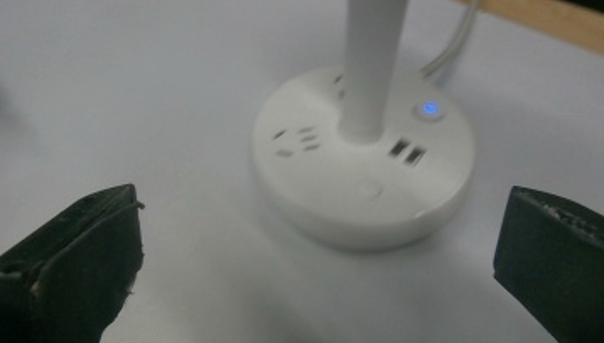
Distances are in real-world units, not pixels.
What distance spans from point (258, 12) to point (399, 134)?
20.2 cm

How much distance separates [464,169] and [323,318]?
0.096 m

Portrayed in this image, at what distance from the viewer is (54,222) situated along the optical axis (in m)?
0.067

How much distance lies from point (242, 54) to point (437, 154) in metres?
0.176

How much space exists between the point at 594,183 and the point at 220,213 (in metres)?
0.207

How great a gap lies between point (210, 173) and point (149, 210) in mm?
41

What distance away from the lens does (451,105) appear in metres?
0.207

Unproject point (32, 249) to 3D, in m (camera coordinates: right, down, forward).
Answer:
(-0.045, 0.013, 0.058)

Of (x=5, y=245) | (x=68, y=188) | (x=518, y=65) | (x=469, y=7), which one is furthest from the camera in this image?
(x=469, y=7)

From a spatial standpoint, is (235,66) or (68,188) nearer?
(68,188)

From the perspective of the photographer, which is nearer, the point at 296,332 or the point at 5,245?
the point at 296,332

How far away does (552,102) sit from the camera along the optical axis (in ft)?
0.824

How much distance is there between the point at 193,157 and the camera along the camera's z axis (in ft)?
0.737

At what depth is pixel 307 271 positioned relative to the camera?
0.589 feet

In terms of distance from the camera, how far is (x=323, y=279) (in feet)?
0.580

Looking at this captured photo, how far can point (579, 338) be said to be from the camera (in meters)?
0.072

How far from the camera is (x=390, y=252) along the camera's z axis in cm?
18.5

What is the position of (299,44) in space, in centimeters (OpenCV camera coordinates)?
(-0.3, -10.1, 29.6)

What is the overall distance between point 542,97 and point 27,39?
0.410 metres

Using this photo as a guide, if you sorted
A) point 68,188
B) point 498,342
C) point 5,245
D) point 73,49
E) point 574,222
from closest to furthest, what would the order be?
point 574,222, point 498,342, point 5,245, point 68,188, point 73,49

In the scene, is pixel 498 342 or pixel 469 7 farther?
pixel 469 7

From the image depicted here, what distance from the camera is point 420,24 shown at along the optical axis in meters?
0.309

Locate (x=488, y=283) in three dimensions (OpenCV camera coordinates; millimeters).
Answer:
(87, 52, 176)
